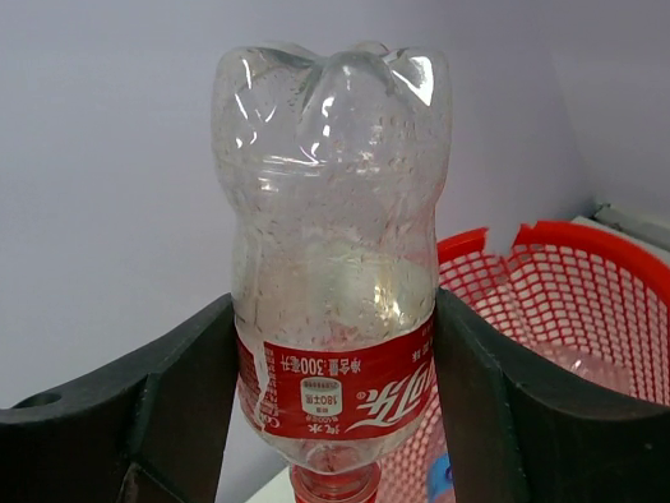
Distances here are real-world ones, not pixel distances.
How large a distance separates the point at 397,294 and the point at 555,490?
0.066 metres

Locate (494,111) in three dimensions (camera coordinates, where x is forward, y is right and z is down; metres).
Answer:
(0.554, 0.179, -0.157)

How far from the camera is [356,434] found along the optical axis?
125 millimetres

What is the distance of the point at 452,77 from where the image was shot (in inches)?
20.47

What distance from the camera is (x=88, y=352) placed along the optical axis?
48.5cm

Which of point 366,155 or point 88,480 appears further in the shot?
point 366,155

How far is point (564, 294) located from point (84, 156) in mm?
399

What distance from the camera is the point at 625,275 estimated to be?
0.311 meters

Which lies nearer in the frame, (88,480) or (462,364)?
(88,480)

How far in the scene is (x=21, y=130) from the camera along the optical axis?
39.7cm

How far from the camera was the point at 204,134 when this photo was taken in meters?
0.449

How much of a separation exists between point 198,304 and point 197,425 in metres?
0.418

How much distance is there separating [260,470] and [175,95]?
0.440 meters

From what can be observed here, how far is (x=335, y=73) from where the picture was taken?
113 millimetres

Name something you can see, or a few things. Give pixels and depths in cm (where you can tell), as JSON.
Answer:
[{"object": "clear plastic bottle", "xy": [335, 248]}, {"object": "bin", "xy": [660, 273], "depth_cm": 28.3}]

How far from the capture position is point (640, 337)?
0.324m

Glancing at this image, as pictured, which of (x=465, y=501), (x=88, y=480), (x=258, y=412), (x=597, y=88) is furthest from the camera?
(x=597, y=88)

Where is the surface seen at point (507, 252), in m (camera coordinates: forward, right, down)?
(0.379, 0.131, 0.000)
